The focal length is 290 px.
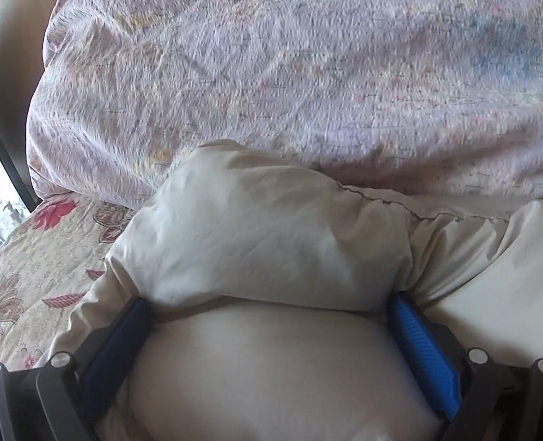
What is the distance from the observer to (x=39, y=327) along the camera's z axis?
0.149 m

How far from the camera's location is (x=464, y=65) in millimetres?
106

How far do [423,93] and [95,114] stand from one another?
9.19 inches

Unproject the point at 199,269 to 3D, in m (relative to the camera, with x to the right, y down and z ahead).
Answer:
(-0.025, 0.017, 0.097)

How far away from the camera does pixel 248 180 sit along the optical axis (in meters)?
0.100

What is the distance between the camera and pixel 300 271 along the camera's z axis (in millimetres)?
94

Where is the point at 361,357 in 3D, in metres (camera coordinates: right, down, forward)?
(0.031, 0.047, 0.085)

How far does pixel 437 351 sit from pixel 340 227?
0.053 meters

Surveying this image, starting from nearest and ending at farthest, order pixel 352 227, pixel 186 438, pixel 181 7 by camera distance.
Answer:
pixel 186 438 → pixel 352 227 → pixel 181 7

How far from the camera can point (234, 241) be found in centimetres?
9.6

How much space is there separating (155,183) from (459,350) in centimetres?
18.6

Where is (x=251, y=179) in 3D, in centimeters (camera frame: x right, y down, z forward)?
(-0.7, -1.5, 10.0)

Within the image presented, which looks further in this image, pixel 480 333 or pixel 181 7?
pixel 181 7

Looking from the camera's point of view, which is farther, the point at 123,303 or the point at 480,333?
the point at 123,303

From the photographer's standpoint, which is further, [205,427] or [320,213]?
[320,213]

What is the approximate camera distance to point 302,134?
5.59 inches

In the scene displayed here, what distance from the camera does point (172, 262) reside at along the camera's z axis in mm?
101

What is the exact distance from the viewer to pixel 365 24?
0.119m

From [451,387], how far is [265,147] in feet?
0.443

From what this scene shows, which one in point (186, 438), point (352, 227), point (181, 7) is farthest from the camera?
point (181, 7)

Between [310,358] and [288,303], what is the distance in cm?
2.3

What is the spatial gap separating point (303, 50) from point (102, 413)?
0.184m

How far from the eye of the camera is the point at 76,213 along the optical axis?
0.794ft
